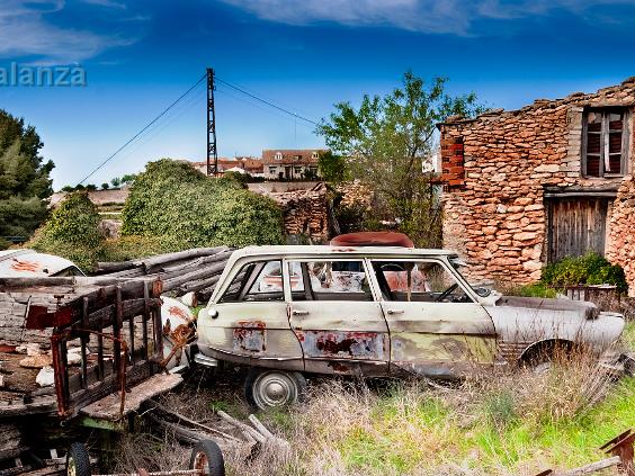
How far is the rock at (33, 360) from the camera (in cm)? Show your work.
Endpoints: (19, 361), (52, 361)
Physical size ≈ 35.1 cm
Size in pixels = 52 - 19 = 33 px
Focal length ≈ 600 px
Distance = focal length · physical size / size in pixels = 600 · 35.1 / 33 = 638.2 cm
